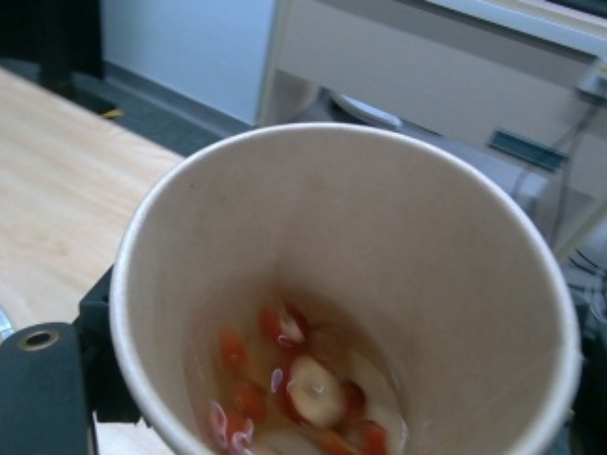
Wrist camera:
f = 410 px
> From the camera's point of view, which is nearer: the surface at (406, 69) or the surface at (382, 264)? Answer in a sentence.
Weighing the surface at (406, 69) against the surface at (382, 264) for camera distance, the nearer is the surface at (382, 264).
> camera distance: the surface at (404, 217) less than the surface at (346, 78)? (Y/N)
Y
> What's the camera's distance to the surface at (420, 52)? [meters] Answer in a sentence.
From the lens, the surface at (420, 52) is about 1.28 meters away.
